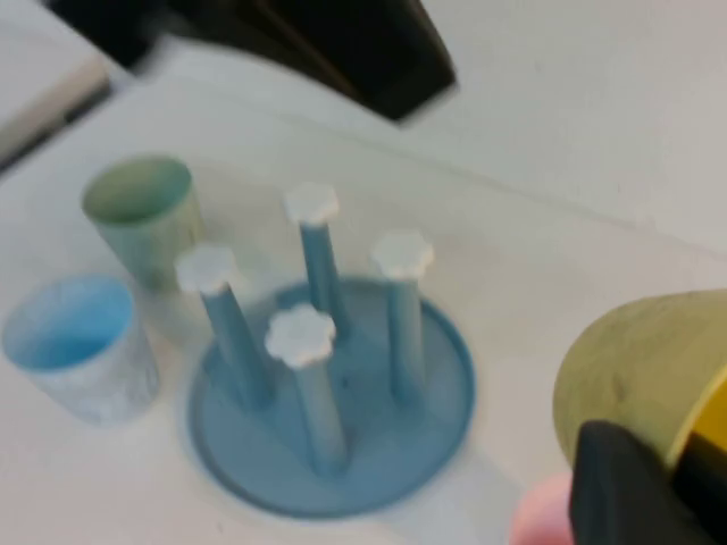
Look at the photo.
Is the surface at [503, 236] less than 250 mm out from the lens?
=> No.
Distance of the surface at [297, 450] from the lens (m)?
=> Around 0.433 m.
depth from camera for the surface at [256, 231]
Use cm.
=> Around 57.5 cm.
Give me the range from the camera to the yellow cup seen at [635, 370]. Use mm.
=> Around 119 mm.
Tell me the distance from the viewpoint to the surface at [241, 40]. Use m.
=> Around 0.161 m.
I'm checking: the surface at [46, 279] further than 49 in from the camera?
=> No.
